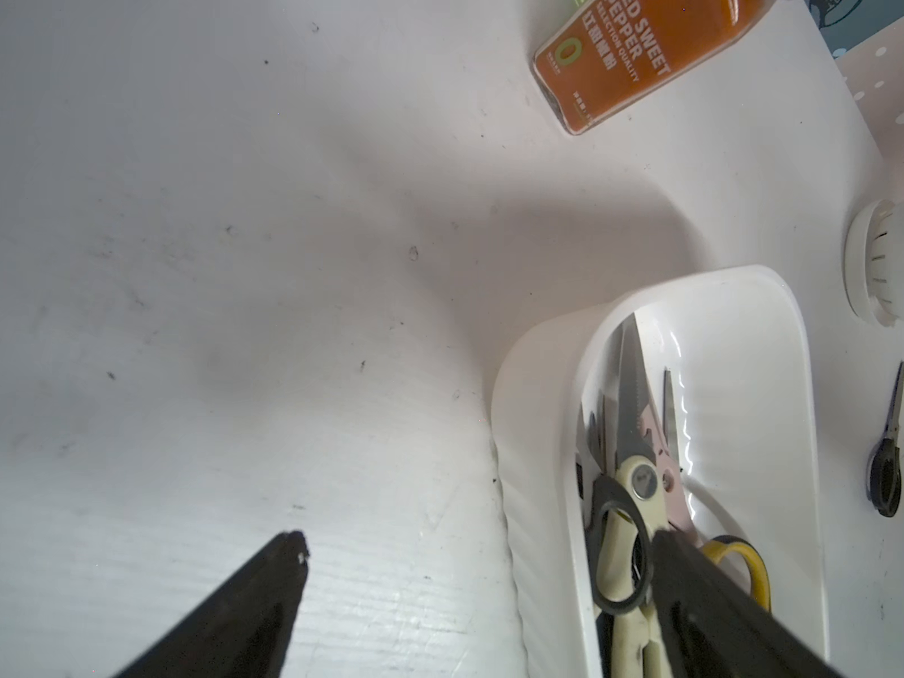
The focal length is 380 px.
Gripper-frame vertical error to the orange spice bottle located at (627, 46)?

The up/down offset of the orange spice bottle located at (627, 46) from the tool axis, in the tool frame, is 11.4 cm up.

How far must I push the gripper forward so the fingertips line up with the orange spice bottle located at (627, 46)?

The fingertips would come level with the orange spice bottle located at (627, 46) after a forward move of 11.8 cm.

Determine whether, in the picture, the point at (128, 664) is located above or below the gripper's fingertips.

In the picture, the point at (128, 664) is below the gripper's fingertips.

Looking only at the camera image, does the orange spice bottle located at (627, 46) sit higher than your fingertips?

Yes.

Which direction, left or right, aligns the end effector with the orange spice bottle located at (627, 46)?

To reach the orange spice bottle located at (627, 46), the hand has to go right.

